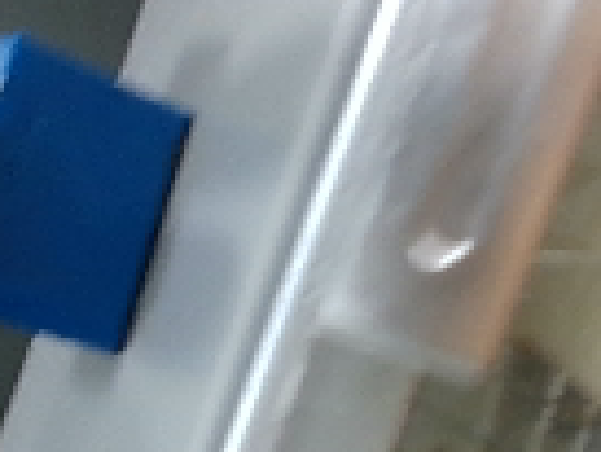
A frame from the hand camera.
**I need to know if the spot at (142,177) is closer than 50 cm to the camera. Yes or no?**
yes

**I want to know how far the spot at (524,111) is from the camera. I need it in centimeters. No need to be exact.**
14 cm

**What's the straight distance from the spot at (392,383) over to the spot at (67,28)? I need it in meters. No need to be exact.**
0.36 m

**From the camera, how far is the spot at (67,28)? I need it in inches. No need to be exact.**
21 in

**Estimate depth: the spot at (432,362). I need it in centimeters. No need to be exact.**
15 cm

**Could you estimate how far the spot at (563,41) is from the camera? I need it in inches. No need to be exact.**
6 in

